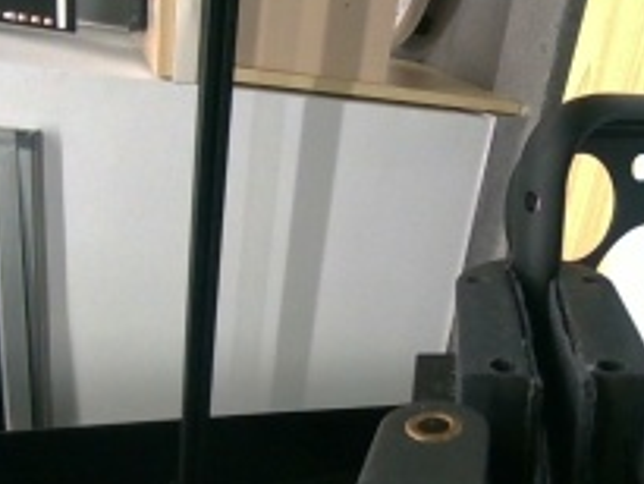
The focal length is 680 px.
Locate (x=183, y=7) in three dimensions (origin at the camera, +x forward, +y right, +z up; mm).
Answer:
(1186, -214, 376)

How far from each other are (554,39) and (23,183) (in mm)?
1003

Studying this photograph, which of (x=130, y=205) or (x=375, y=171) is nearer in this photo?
(x=130, y=205)

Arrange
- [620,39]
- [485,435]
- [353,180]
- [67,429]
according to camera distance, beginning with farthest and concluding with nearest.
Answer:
[353,180]
[67,429]
[620,39]
[485,435]

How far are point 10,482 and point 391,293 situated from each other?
0.765 m

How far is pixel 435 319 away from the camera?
157.2 cm

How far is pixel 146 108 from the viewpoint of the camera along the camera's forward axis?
122.5 centimetres

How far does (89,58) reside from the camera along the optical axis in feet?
4.348

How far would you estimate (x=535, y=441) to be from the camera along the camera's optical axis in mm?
78

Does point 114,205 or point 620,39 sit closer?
point 620,39

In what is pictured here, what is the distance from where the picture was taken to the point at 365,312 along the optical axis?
1.500m

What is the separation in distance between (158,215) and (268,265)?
0.227 m

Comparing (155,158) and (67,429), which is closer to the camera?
(67,429)

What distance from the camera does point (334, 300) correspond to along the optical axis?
146.6 cm

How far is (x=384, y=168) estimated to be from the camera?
138.9cm

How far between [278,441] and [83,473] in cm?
31.3

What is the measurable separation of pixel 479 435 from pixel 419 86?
1.398 metres

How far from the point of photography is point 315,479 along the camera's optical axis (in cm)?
130.5

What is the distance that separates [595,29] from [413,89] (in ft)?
3.350

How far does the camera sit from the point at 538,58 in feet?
4.607

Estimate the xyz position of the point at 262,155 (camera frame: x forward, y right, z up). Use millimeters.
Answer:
(1314, -102, 158)

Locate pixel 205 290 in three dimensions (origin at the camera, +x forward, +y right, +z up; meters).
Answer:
(1.055, -0.164, -0.073)

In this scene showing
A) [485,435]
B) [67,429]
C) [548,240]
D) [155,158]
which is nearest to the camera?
[485,435]
